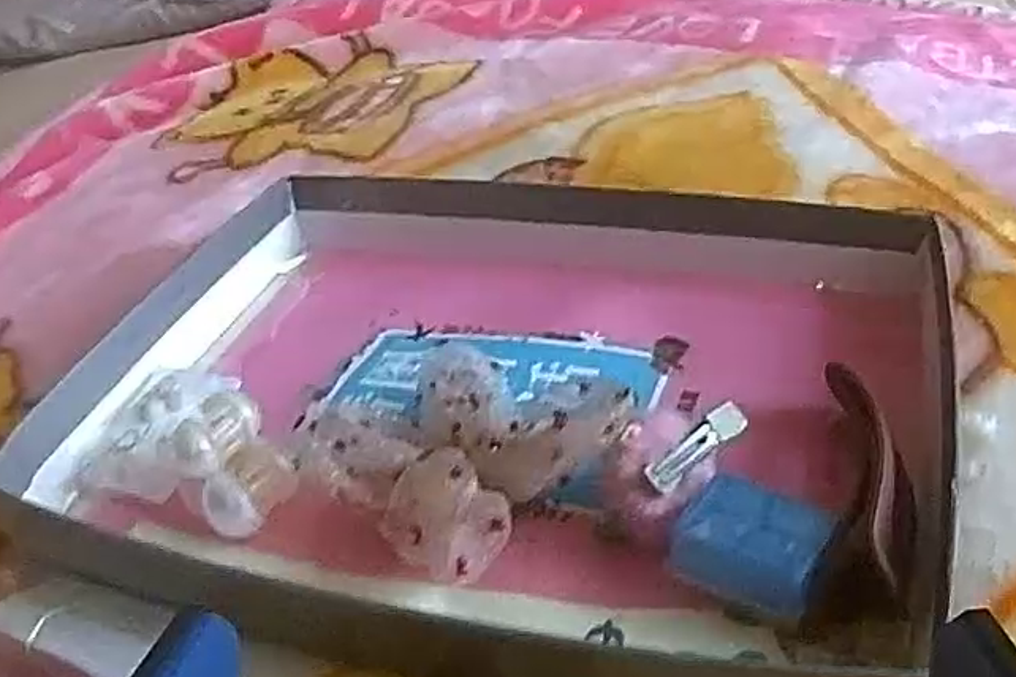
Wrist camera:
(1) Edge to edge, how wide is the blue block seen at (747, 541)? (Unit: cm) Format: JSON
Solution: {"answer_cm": 4.1}
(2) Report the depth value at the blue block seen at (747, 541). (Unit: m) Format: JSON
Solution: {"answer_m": 0.259}
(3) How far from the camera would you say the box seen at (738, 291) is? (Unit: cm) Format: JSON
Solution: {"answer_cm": 40.1}
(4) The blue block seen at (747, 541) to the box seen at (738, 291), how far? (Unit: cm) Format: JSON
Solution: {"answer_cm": 16.3}
